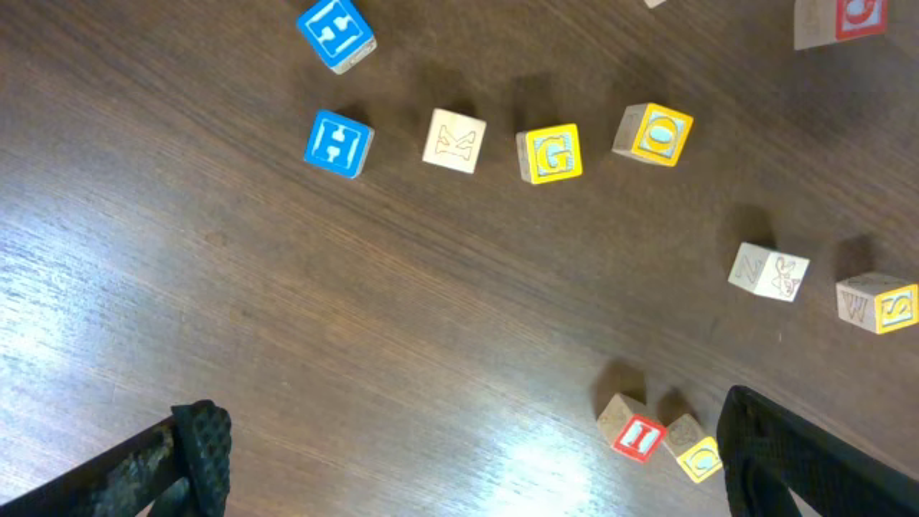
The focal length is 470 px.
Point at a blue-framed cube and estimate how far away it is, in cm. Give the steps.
Location: (339, 137)
Edge pixels: (312, 135), (365, 154)
Span in the image = √((365 - 312)² + (154 - 135)²) = 56 px
Physical span ≈ 3.1 cm
Depth = focal length · physical span / span in the image = 470 · 3.1 / 56 = 26.0 cm
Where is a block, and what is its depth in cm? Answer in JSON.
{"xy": [876, 296], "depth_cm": 31.2}
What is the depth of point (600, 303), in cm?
33.1
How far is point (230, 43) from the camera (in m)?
0.272
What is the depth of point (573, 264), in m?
0.322
